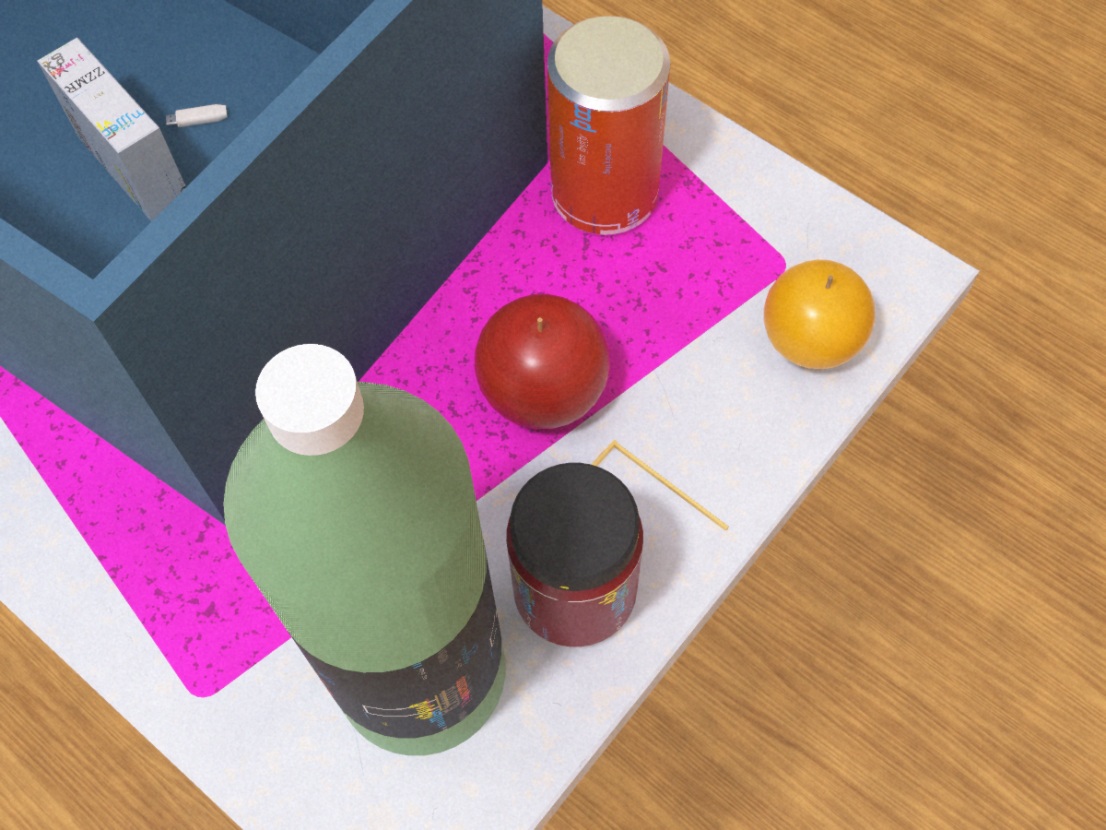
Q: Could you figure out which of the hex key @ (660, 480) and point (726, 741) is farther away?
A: point (726, 741)
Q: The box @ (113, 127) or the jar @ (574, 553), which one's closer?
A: the jar
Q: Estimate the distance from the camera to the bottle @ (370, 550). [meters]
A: 0.420 meters
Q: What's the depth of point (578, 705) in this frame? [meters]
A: 0.651 meters
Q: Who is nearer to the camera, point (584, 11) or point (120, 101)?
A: point (120, 101)
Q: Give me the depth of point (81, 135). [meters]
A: 0.796 meters
